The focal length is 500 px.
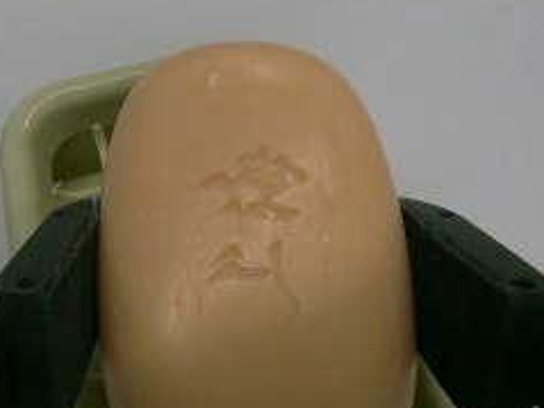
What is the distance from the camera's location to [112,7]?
0.179 meters

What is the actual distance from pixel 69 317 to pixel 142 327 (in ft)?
0.037

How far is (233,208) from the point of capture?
79mm

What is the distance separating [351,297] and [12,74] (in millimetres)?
144

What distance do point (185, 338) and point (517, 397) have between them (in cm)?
4.9

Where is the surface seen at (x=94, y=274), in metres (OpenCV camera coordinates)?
(-0.031, 0.012, 0.083)

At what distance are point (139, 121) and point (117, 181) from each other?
0.038 ft

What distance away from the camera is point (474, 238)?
0.089 m

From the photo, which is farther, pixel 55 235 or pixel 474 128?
pixel 474 128

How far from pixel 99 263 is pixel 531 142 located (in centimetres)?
14.9

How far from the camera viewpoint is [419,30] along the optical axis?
19.1 centimetres

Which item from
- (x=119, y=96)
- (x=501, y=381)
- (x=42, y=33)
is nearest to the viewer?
(x=501, y=381)

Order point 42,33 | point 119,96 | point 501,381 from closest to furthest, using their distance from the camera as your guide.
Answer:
point 501,381
point 119,96
point 42,33

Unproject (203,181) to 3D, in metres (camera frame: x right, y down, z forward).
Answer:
(-0.011, -0.004, 0.080)

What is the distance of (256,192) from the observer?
0.080 m

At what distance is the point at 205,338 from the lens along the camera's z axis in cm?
7.2

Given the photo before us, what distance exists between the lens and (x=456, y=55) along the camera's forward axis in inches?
7.37

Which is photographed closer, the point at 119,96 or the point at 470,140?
the point at 119,96

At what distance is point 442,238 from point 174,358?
4.9cm

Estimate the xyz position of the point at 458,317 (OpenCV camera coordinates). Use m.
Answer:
(0.029, 0.018, 0.083)

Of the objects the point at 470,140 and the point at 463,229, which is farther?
the point at 470,140

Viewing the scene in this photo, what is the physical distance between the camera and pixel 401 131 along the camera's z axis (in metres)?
0.171

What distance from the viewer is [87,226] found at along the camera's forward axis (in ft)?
0.274
